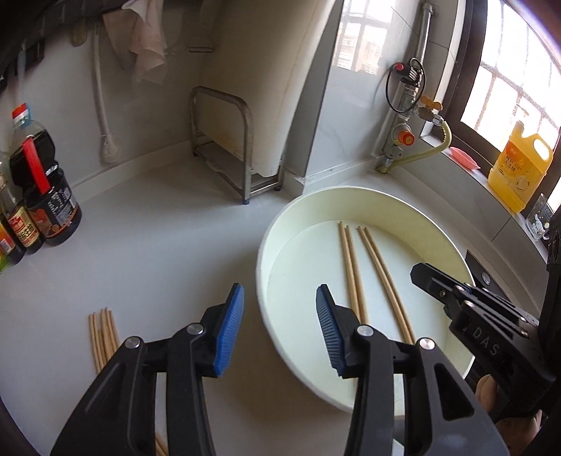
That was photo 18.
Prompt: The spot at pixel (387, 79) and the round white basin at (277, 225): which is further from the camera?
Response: spot at pixel (387, 79)

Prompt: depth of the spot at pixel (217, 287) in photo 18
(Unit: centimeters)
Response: 25.1

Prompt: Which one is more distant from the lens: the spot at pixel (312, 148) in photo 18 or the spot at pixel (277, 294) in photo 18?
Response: spot at pixel (312, 148) in photo 18

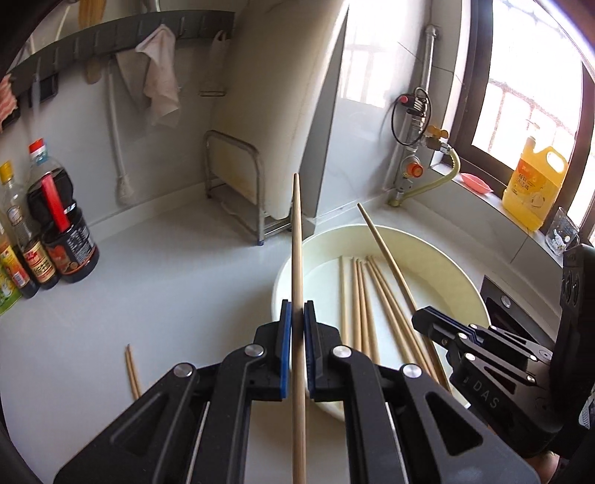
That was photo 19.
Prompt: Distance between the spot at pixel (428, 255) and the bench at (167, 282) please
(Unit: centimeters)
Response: 41.7

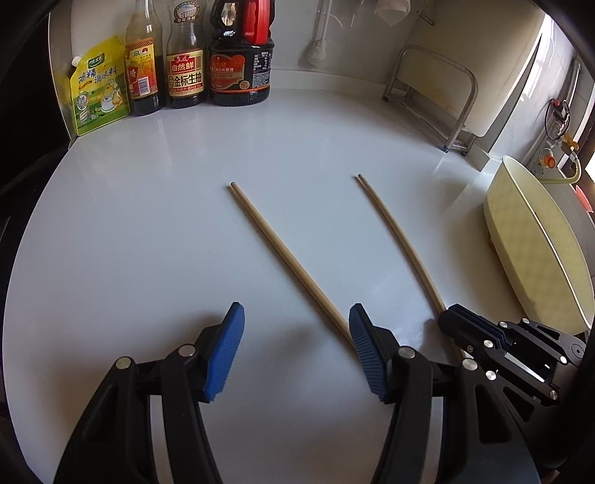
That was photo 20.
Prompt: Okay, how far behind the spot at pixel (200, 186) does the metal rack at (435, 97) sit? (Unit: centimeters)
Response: 11.4

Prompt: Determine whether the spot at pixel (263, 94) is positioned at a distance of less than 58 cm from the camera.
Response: yes

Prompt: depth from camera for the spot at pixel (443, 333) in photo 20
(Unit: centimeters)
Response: 14.1

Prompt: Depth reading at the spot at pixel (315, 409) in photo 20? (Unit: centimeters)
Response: 10.7

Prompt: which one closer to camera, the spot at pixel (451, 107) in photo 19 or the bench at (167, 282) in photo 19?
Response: bench at (167, 282) in photo 19

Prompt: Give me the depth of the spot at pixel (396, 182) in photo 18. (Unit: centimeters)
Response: 49.6

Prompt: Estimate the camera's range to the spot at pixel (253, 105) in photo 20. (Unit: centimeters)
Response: 30.0

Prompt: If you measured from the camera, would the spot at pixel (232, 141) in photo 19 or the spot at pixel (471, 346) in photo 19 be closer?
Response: spot at pixel (471, 346) in photo 19

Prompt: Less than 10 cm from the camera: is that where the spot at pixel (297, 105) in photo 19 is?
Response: no

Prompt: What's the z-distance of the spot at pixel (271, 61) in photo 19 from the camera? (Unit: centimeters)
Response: 25.4

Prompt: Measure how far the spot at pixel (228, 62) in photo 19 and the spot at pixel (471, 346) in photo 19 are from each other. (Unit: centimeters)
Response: 53.4

